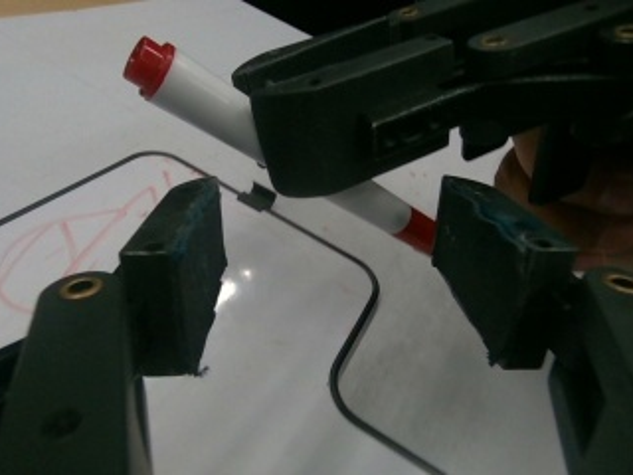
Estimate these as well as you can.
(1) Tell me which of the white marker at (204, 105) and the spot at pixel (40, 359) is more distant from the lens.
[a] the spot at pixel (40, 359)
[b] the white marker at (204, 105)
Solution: [b] the white marker at (204, 105)
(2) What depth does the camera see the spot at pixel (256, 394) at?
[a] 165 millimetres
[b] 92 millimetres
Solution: [a] 165 millimetres
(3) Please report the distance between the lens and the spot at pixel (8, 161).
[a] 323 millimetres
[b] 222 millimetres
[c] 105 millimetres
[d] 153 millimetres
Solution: [b] 222 millimetres
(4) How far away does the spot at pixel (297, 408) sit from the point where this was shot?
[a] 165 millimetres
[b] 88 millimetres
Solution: [a] 165 millimetres
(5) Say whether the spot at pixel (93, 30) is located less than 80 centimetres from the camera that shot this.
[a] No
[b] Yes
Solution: [b] Yes
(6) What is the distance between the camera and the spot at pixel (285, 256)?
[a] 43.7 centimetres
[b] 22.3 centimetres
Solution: [b] 22.3 centimetres
